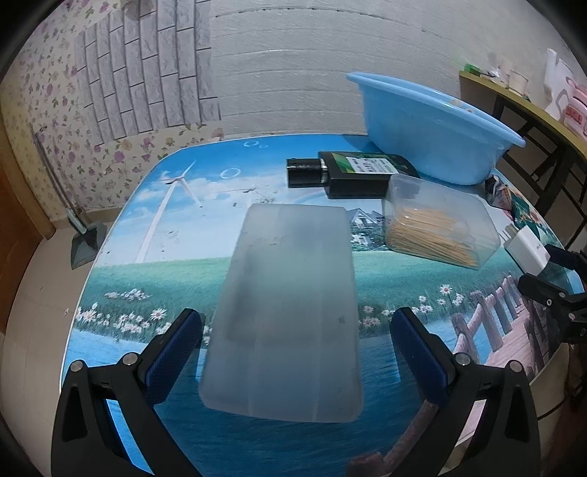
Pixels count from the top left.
depth at the frosted plastic box at (290,308) ... 114 millimeters.
nearer of the spot at (313,124) and the spot at (389,349) ... The spot at (389,349).
viewer distance to the black bottle at (356,173) ... 173 millimeters.
distance from camera to the spot at (329,422) ... 78 millimeters.
depth to the spot at (335,399) ... 83 millimeters.
